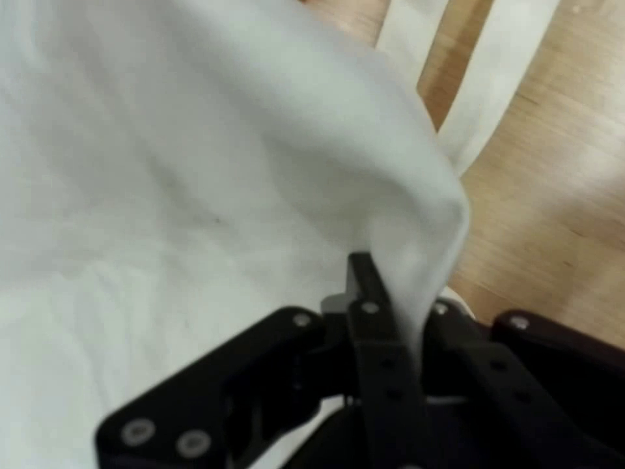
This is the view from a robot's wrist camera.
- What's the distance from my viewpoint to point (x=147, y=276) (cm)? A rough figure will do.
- Estimated at 25 centimetres.
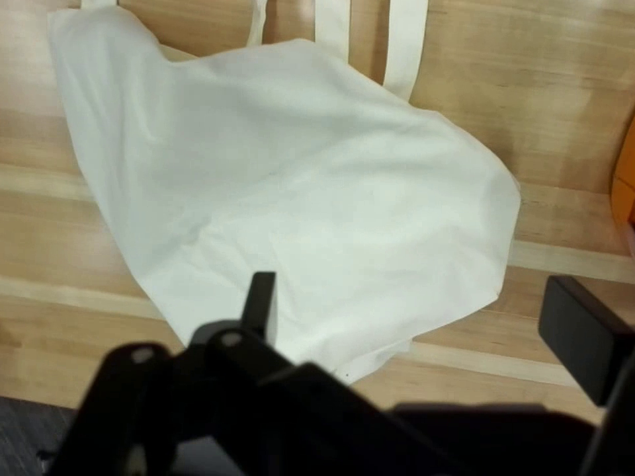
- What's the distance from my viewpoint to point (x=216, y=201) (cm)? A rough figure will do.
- Estimated at 34 centimetres.
